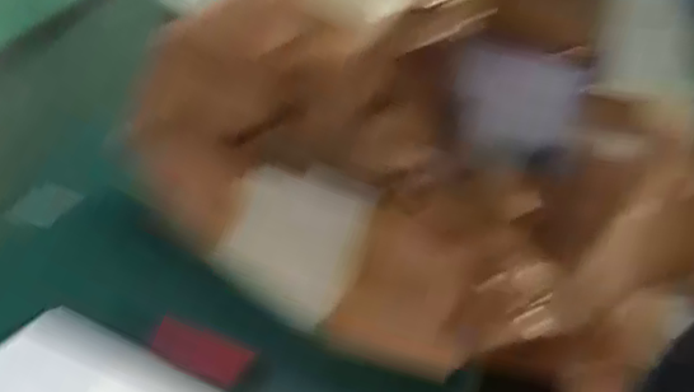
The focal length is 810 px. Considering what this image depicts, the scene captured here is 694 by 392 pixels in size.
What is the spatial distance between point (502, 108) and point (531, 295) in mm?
241

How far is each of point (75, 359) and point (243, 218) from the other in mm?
164

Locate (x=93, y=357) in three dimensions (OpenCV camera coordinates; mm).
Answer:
(-178, 113, 572)

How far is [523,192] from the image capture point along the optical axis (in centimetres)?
67.2

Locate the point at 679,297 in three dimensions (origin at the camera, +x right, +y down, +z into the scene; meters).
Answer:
(0.240, 0.073, 0.583)

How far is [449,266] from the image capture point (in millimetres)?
588

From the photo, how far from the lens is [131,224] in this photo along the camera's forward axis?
68.7cm

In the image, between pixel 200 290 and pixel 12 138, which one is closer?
pixel 200 290

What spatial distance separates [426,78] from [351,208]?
0.169 meters

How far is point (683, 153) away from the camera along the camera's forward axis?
2.358ft

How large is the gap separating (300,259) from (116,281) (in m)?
0.165

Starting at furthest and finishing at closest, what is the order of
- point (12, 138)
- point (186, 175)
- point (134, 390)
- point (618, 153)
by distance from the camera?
point (12, 138), point (618, 153), point (186, 175), point (134, 390)

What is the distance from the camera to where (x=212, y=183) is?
65.1 centimetres

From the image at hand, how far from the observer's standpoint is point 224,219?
654mm

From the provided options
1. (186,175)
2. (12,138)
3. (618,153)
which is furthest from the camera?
(12,138)

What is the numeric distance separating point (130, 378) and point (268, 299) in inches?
5.58

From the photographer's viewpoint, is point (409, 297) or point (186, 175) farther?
point (186, 175)

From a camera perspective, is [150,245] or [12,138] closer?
[150,245]

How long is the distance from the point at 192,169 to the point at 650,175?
16.00 inches

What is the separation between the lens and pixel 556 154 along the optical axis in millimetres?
770

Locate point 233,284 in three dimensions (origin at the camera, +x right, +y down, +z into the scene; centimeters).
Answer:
(-9.5, 7.3, 67.5)

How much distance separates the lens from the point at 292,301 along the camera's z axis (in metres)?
0.666

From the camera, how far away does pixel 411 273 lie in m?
0.585
